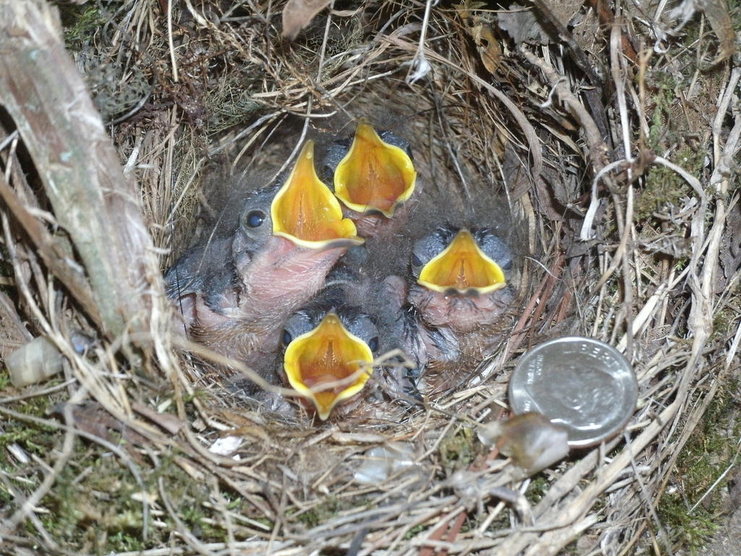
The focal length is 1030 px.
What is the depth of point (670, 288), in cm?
14.9
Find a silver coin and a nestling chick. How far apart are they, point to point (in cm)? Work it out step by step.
Silver coin: at (576, 387), depth ≈ 14.3 cm
Nestling chick: at (264, 266), depth ≈ 16.8 cm
Gap across the image ≈ 4.9 cm
Depth gap = 16.8 - 14.3 = 2.5 cm
Total distance = √(gap across the image² + depth gap²) = √(4.9² + 2.5²) = 5.5 cm
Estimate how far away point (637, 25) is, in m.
0.16
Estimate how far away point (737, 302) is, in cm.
15.6
